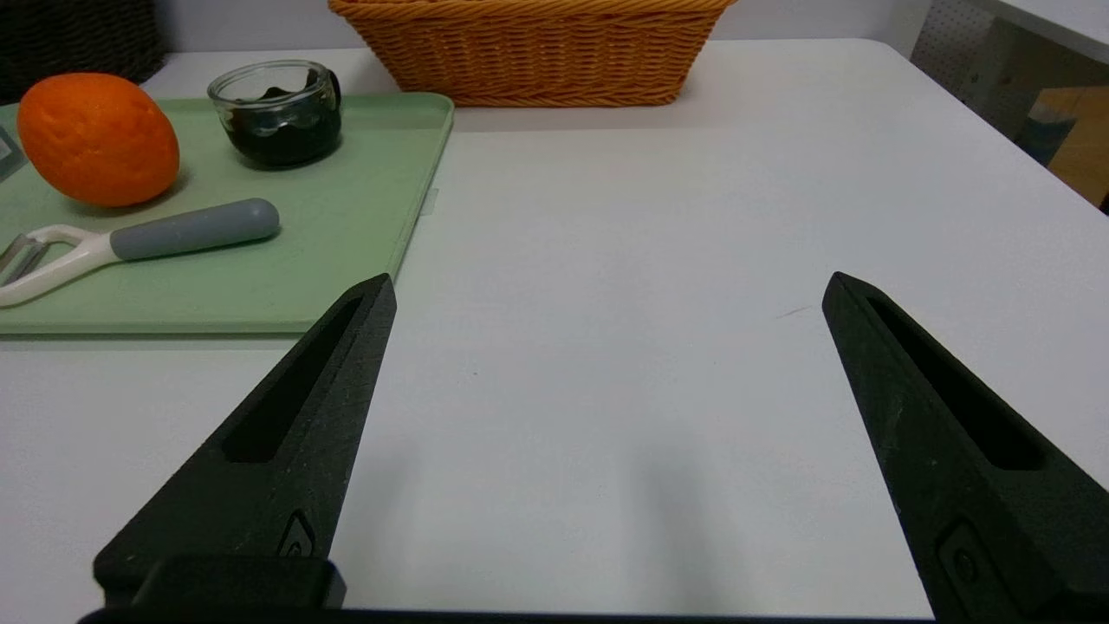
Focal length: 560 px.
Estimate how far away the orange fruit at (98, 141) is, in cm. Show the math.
Real size ~ 7.4 cm
Endpoints: (98, 74), (98, 204)
Size in the image = 204 - 74 = 130 px
Depth = focal length * real size / size in the image = 560 * 7.4 / 130 = 31.9 cm
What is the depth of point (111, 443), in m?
0.225
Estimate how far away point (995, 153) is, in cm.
37.6
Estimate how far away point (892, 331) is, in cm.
10.0
